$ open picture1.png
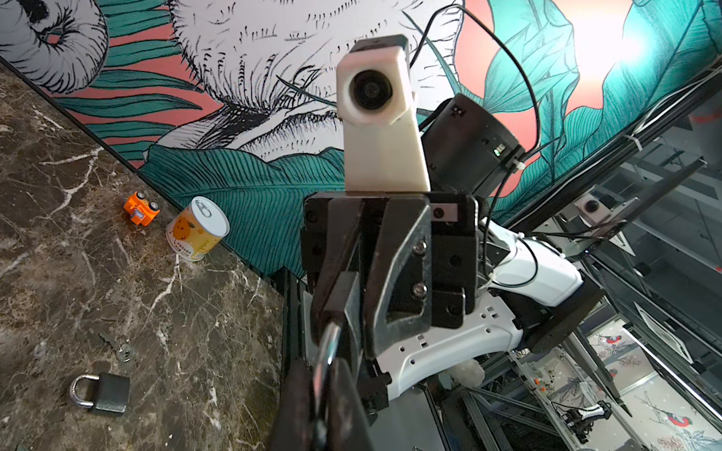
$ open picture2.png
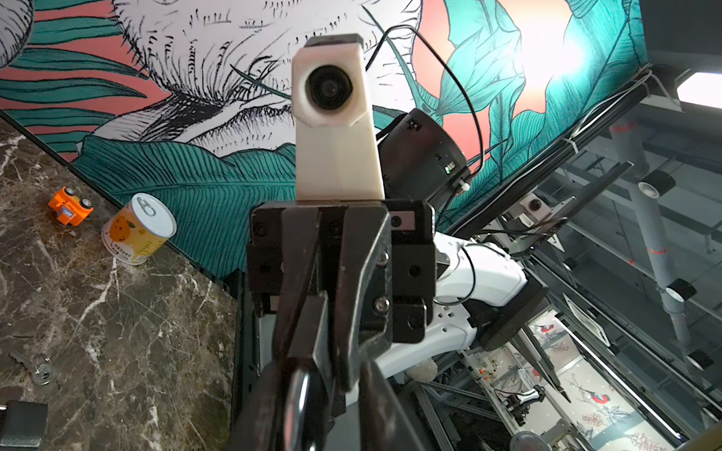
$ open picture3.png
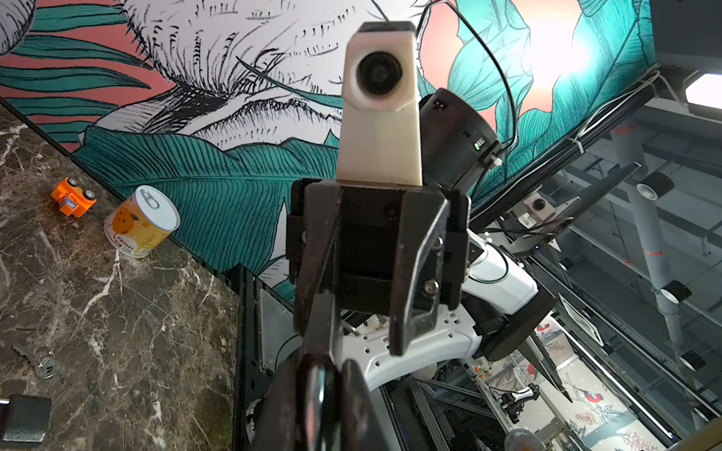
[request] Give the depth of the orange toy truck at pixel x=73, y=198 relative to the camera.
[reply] That's 36.7cm.
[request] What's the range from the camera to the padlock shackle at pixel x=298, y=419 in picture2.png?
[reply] Roughly 8.4cm.
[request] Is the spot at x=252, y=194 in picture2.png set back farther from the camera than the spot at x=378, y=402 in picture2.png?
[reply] Yes.
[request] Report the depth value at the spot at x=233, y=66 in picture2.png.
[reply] About 51.2cm from the camera.
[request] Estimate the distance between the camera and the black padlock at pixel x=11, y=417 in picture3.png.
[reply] I'd estimate 23.2cm.
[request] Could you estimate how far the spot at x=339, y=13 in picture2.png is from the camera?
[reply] 52.4cm or so.
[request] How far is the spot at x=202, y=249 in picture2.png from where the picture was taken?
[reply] Somewhere near 65.1cm.
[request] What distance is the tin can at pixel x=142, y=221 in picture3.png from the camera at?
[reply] 41.2cm or so.
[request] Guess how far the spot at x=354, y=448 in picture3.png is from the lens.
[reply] The camera is 6.8cm from the spot at x=354, y=448 in picture3.png.
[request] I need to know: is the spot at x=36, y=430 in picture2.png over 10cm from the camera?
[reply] Yes.
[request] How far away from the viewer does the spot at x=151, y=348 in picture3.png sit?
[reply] Approximately 38.8cm.
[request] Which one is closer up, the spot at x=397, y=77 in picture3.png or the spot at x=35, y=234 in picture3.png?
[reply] The nearer one is the spot at x=397, y=77 in picture3.png.
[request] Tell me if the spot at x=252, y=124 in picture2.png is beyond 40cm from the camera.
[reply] Yes.
